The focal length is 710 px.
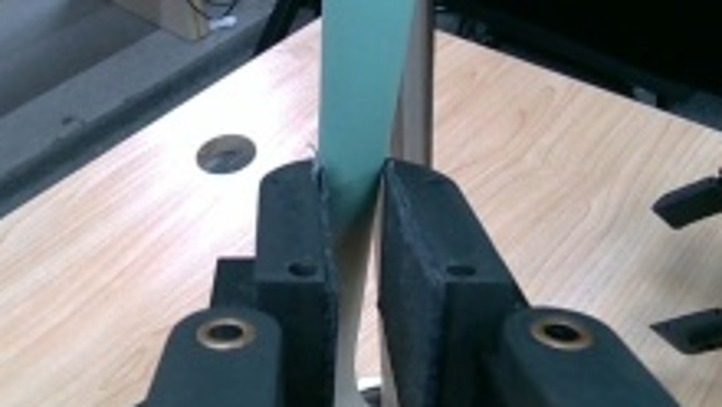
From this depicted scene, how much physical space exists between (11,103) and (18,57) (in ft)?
0.724

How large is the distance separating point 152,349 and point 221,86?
284mm

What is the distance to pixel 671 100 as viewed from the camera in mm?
1220

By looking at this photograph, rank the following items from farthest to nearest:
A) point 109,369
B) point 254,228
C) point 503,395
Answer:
point 254,228 > point 109,369 > point 503,395

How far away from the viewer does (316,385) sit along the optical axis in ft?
0.259

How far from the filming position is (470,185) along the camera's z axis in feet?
1.753

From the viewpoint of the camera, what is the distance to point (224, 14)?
194.5cm

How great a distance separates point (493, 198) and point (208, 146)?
0.233m

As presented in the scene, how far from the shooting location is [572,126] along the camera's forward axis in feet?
1.887

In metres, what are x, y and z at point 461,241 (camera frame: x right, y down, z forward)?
(0.011, 0.004, 0.084)

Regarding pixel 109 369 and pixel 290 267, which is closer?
pixel 290 267

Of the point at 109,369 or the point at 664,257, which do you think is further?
the point at 664,257

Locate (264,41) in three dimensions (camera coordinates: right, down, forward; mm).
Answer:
(-211, -350, 1513)

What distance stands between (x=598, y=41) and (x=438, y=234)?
4.119ft

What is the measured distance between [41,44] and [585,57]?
56.52 inches

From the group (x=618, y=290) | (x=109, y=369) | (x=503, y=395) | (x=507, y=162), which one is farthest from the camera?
(x=507, y=162)

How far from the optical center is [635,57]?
1214mm

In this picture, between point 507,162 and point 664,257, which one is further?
point 507,162

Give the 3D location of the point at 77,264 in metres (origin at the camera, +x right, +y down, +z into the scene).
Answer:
(-0.204, 0.044, 0.492)

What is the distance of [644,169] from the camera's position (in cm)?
53.8

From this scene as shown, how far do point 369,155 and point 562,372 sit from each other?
43 mm

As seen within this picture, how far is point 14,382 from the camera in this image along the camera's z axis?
1.392ft

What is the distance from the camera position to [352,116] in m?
0.095
